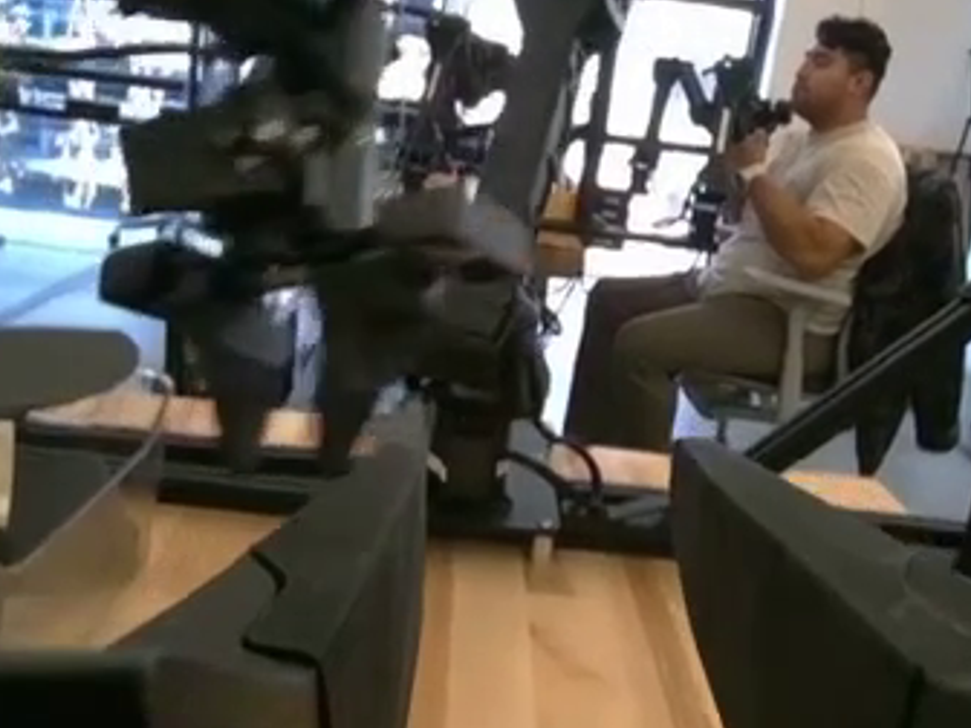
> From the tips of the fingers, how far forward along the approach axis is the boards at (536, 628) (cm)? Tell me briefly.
About 34.1 cm.
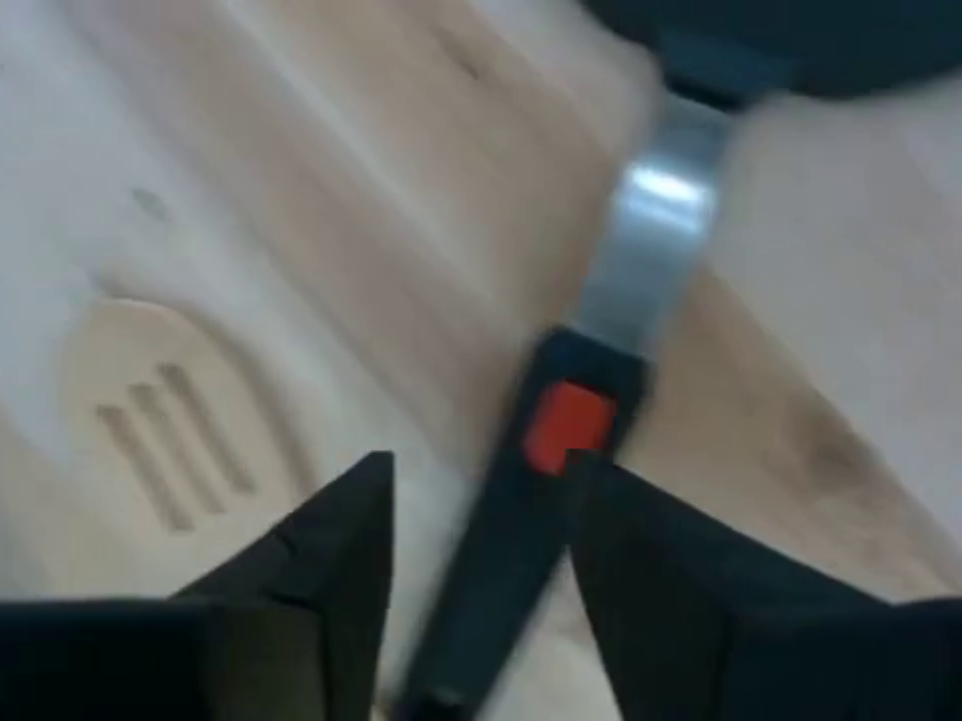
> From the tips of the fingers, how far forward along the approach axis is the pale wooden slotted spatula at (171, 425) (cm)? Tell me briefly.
About 7.2 cm.
